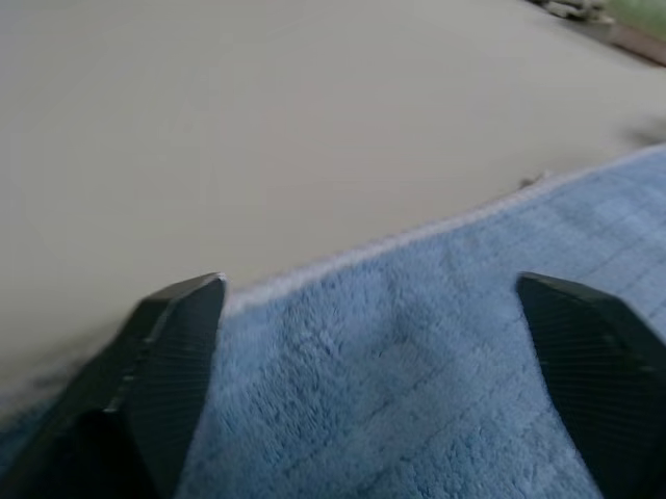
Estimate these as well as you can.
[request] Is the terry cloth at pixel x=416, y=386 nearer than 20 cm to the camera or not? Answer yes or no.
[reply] Yes
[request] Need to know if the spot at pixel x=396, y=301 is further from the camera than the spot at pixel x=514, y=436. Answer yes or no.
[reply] Yes
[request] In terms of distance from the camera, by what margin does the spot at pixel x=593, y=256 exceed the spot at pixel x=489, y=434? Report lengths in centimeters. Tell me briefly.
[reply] Around 6.4 cm deeper.
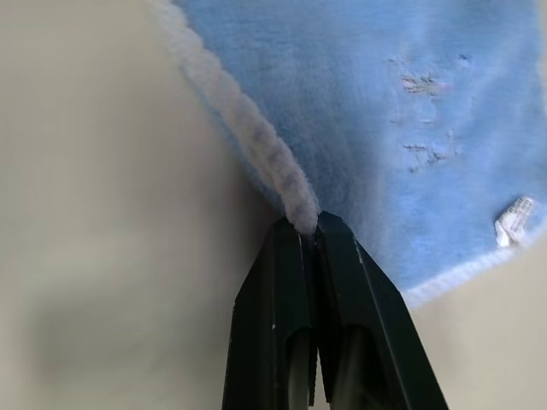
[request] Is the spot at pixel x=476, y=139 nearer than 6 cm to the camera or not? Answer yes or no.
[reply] No
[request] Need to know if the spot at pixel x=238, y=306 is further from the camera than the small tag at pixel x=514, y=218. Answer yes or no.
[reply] No
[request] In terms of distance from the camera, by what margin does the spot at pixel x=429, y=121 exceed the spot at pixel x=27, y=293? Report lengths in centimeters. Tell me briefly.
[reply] Around 4.1 cm deeper.
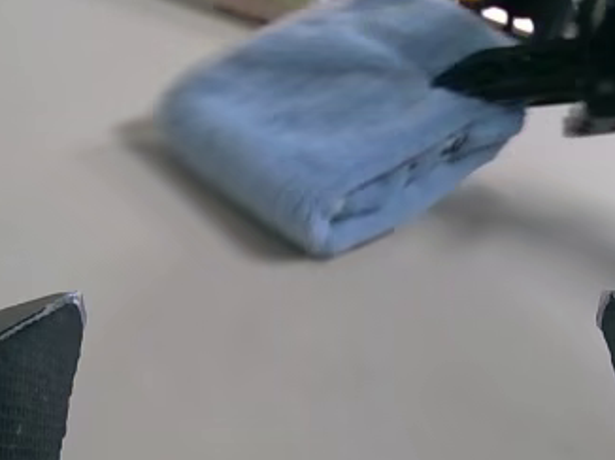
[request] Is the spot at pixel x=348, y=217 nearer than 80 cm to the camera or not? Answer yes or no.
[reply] Yes
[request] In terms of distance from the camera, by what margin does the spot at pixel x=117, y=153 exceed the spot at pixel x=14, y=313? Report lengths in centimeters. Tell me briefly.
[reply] Around 26.7 cm deeper.
